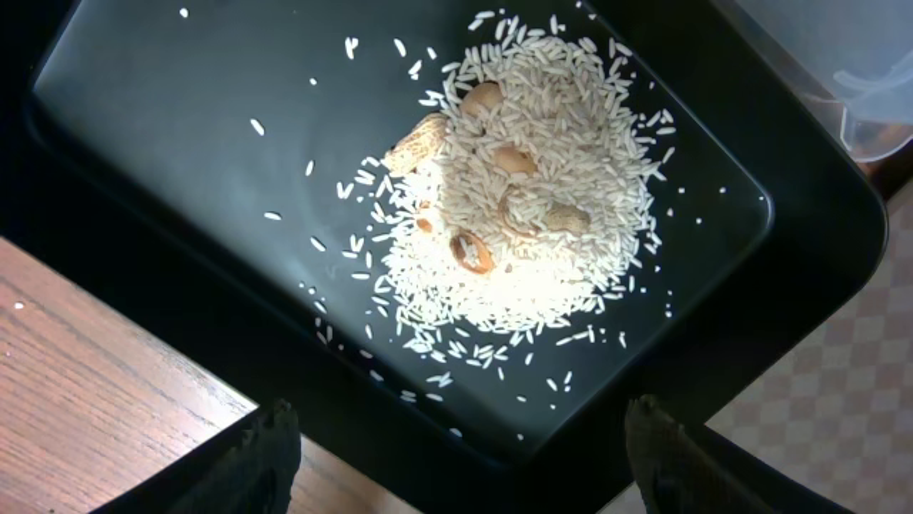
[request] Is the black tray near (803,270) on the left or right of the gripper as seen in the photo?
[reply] It's right for the black tray near (803,270).
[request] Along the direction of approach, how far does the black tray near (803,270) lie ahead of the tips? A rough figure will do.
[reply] Around 8cm forward.
